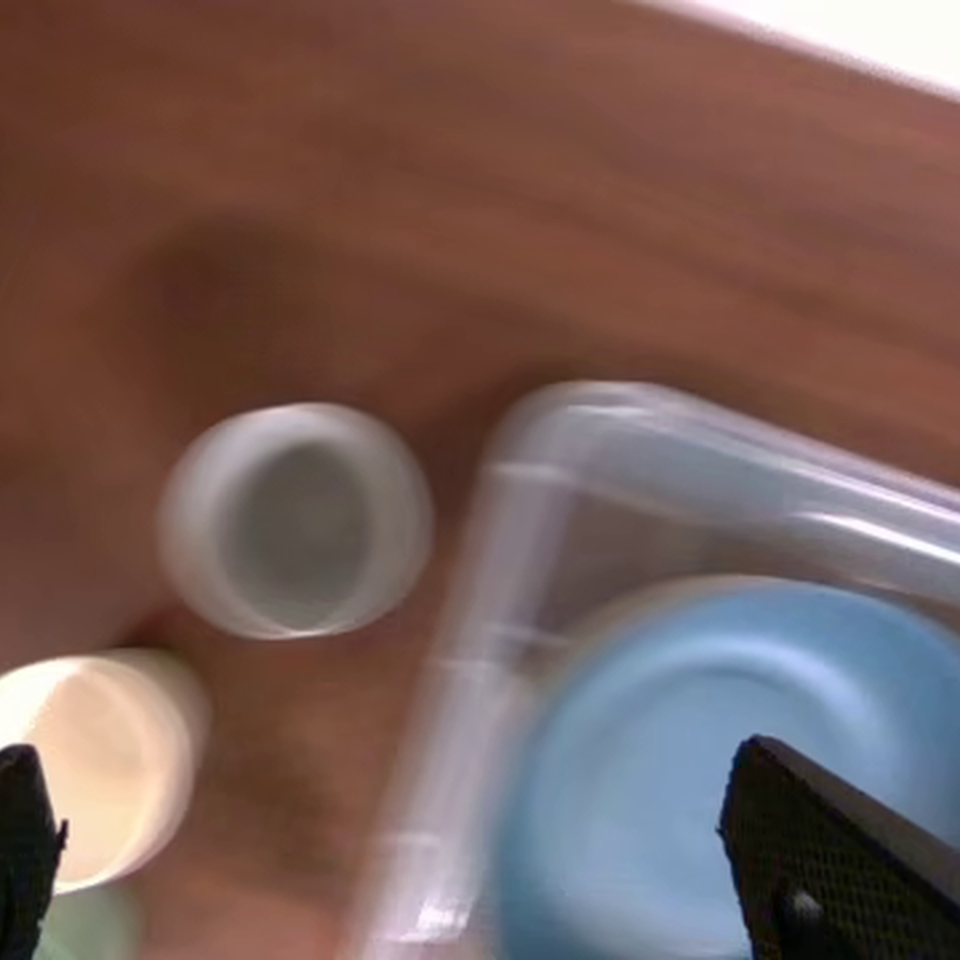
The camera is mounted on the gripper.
If this photo were flipped horizontally, which side would the container located at (x=649, y=492) be on, left or right?
A) left
B) right
A
Swinging the camera to the left, is the blue bowl located at (x=804, y=665) lost from view earlier or later than the middle of the current shot?
A) earlier
B) later
A
Assuming x increases rightward, does the container located at (x=649, y=492) have a smaller x-coordinate than the image's centre pixel?
A) yes
B) no
B
